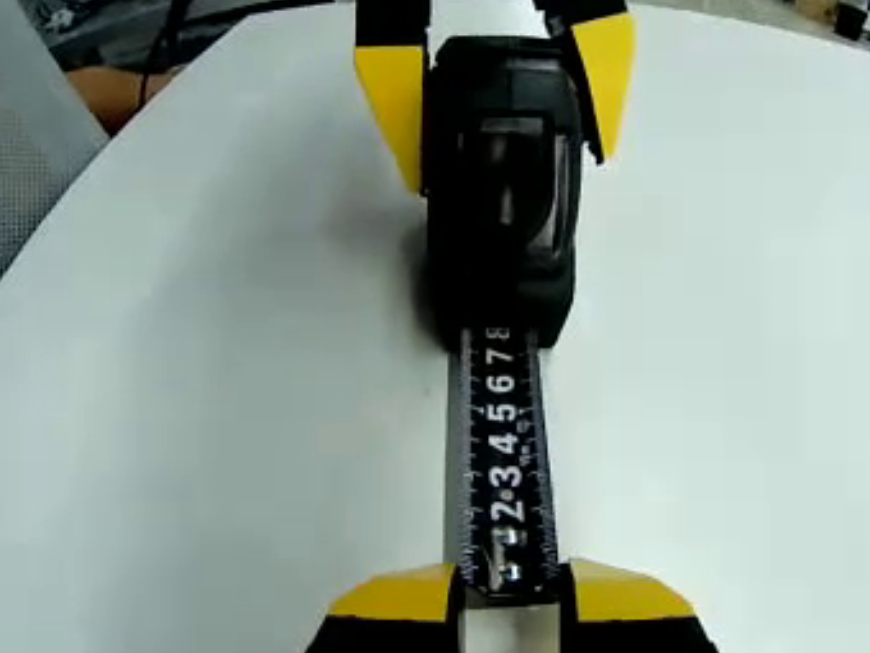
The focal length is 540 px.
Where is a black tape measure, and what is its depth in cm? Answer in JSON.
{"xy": [510, 539], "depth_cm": 12.3}
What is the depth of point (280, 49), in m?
0.384
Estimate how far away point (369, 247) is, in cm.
21.4
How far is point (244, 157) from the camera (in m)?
0.265
